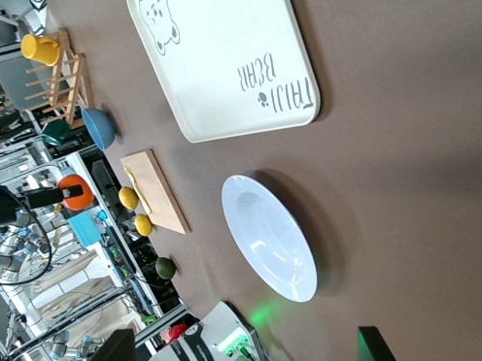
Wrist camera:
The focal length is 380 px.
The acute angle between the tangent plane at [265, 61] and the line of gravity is 90°.
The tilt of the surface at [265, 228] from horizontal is 7°.
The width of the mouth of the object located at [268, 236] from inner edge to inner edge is 19.4 centimeters.
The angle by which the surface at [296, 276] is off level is 25°.
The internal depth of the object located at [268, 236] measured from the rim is 2.6 centimeters.
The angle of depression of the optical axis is 25°.
